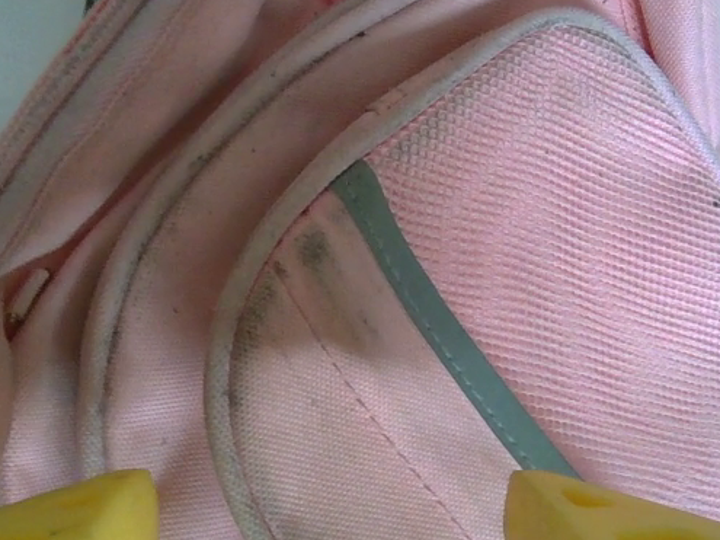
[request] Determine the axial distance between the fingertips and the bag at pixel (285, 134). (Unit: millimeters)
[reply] 52 millimeters
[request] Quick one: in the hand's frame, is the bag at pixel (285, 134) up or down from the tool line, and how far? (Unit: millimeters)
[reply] up 48 millimeters
